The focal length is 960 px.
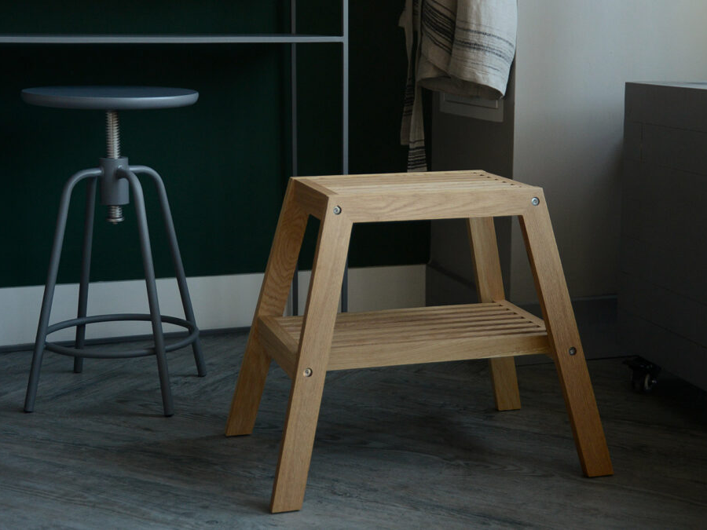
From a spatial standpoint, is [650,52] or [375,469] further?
[650,52]

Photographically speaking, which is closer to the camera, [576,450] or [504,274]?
[576,450]

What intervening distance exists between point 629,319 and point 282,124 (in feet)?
3.33

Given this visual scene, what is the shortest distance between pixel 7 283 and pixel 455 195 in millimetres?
1353

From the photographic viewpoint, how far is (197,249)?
2.47 meters

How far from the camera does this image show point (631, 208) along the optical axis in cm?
197

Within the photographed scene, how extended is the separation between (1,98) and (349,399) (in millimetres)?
1108

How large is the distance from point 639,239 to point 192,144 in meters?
1.12

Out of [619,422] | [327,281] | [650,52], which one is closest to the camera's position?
[327,281]

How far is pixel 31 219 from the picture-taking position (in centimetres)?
234

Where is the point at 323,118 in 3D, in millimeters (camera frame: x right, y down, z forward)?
(-79, -381, 2503)

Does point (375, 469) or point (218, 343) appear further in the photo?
point (218, 343)

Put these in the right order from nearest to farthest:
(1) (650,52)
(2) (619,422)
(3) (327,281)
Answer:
(3) (327,281), (2) (619,422), (1) (650,52)

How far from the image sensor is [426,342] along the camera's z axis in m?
1.50

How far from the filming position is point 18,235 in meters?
2.33

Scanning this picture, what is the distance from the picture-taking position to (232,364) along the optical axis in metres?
2.22

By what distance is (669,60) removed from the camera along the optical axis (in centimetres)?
221

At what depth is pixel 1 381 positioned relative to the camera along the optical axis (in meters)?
2.09

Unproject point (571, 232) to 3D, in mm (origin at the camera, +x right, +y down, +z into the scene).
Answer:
(502, -76, 2216)

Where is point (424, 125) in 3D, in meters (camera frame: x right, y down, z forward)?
(0.19, -0.38, 2.58)

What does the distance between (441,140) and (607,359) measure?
2.33 feet

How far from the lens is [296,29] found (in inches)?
95.5

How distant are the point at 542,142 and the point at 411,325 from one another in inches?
29.3
